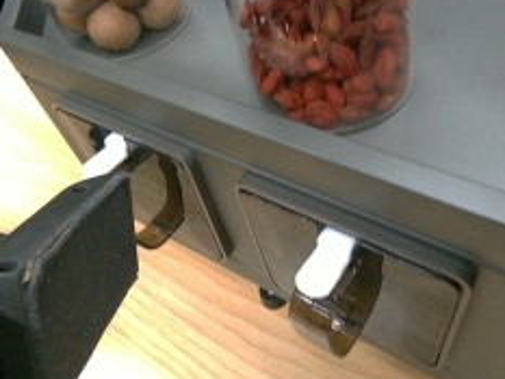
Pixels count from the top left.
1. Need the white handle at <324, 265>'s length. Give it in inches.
It's about 0.9 in long.
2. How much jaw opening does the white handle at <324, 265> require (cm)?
It measures about 1.2 cm.
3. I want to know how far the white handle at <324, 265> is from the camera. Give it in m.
About 0.152 m from the camera.
